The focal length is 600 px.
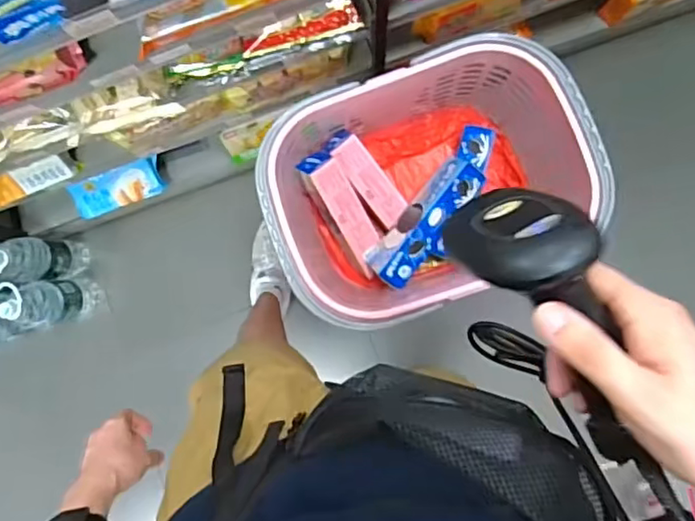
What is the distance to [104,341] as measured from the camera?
1.549 m

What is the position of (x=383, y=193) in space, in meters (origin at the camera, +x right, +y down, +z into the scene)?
(0.052, -0.103, 0.911)

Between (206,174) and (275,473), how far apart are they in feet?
3.391

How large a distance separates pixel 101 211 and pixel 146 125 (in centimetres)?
40.1

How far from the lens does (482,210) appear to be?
37.3 centimetres

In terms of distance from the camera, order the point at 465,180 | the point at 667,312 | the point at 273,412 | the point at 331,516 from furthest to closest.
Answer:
the point at 465,180 → the point at 273,412 → the point at 331,516 → the point at 667,312

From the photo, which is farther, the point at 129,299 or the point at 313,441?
the point at 129,299

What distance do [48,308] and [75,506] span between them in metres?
0.821

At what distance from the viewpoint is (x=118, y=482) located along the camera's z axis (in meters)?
0.628

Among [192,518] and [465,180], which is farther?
[465,180]

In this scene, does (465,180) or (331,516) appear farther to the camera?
(465,180)

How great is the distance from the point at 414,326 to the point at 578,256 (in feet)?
3.506

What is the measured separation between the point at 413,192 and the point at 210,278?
0.739 meters

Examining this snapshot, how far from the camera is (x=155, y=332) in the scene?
1580 millimetres

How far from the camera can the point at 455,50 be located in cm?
77.0

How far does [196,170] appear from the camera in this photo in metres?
1.375

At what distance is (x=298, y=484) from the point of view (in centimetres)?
44.5

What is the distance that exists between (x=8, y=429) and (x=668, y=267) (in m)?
2.011

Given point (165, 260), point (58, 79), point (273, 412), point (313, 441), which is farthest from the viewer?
point (165, 260)

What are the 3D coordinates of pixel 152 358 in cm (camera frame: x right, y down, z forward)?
(-52.6, 25.9, 159.5)

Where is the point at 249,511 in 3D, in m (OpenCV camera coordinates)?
(-0.072, 0.178, 0.446)

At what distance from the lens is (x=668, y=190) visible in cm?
184.9

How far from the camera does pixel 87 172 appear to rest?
110.6 cm
